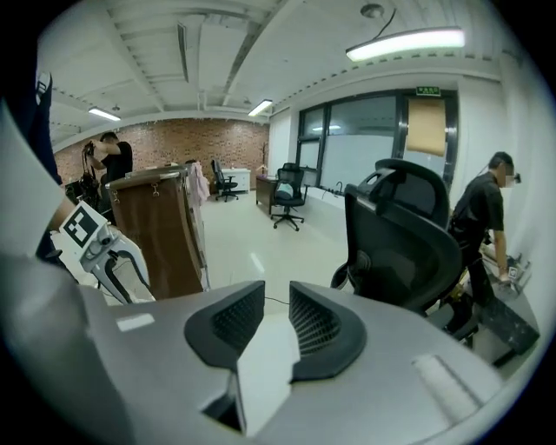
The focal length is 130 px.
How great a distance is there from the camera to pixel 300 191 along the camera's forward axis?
243.6 cm

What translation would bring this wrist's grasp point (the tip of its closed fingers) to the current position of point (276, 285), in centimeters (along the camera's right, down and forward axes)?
(-0.8, 62.0, 114.2)

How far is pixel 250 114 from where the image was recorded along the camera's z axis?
3117mm

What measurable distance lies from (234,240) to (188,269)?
1.167 m

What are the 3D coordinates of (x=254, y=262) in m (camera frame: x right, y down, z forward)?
(-0.288, 0.527, 1.521)

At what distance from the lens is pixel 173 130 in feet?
9.526

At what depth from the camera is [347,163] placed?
235.9 centimetres

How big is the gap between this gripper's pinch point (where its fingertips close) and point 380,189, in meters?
0.371

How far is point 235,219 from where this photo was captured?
8.393 ft

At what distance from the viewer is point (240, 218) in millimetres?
2593

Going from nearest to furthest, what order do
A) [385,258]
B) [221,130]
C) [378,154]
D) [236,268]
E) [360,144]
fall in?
[385,258] → [236,268] → [378,154] → [360,144] → [221,130]

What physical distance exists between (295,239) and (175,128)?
15.238 ft

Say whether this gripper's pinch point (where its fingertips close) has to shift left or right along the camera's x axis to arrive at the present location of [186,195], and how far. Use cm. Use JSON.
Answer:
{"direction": "left", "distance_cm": 61.0}

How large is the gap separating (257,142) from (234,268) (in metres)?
4.326

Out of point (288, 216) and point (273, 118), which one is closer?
point (288, 216)

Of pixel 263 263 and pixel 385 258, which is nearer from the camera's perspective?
pixel 385 258

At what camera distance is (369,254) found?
473 mm

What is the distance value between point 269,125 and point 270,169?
1.649 meters

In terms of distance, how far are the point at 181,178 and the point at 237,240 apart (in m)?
1.423

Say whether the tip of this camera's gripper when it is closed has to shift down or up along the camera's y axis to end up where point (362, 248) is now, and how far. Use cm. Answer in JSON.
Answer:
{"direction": "down", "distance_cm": 8.0}

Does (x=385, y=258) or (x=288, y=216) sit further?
(x=288, y=216)

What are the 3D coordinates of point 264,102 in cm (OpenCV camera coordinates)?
(-30.5, -260.2, 238.0)

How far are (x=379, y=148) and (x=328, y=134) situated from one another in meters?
1.245

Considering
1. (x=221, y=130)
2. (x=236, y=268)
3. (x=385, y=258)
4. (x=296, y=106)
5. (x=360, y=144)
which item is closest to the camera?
(x=385, y=258)

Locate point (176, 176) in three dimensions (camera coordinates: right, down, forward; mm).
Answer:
(-514, -218, 554)

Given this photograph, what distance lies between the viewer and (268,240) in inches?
77.81

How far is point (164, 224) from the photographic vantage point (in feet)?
1.894
